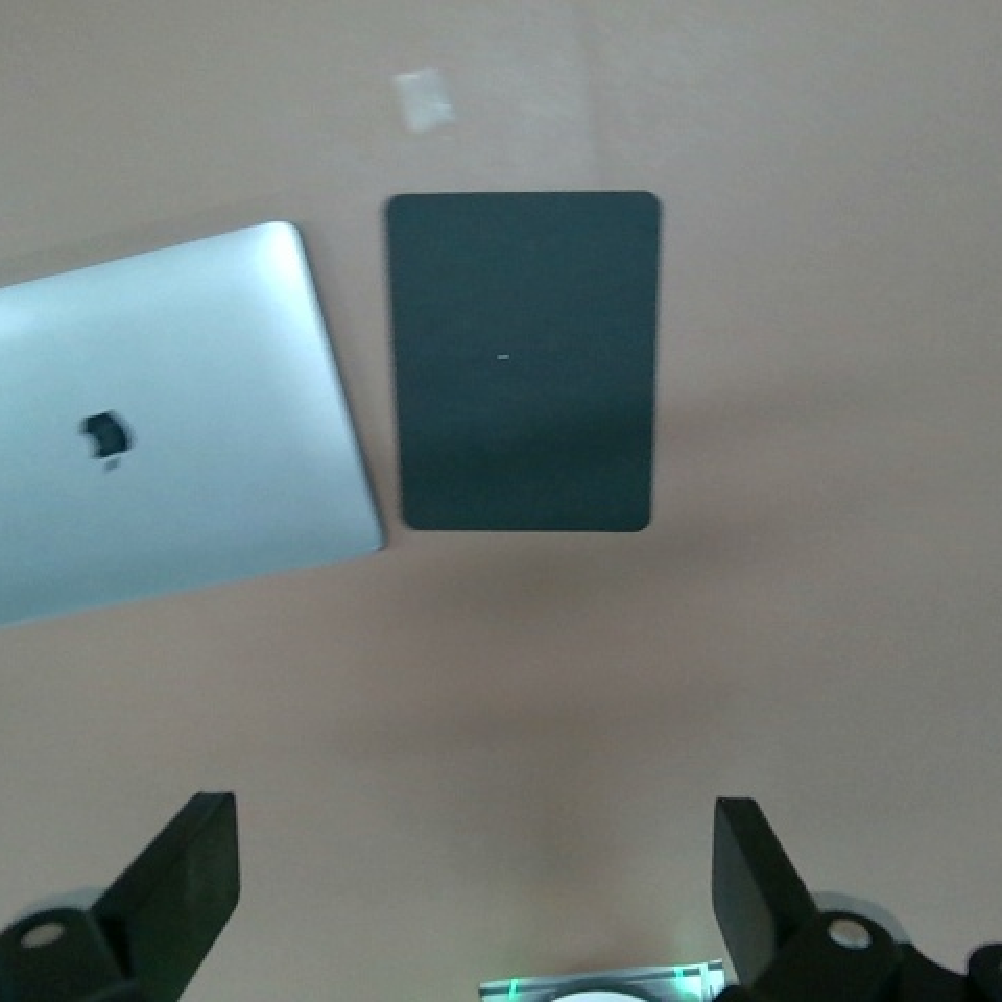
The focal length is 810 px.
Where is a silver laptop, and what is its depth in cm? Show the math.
Pixel: (126, 428)
Opposite edges: (73, 272), (151, 592)
Apparent span = sqrt((151 - 73)^2 + (592 - 272)^2) = 329 px
Real span ≈ 20.7 cm
Depth = focal length * real span / apparent span = 810 * 20.7 / 329 = 51.0 cm
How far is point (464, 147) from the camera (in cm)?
45.7
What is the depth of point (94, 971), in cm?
9.8
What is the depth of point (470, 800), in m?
0.591
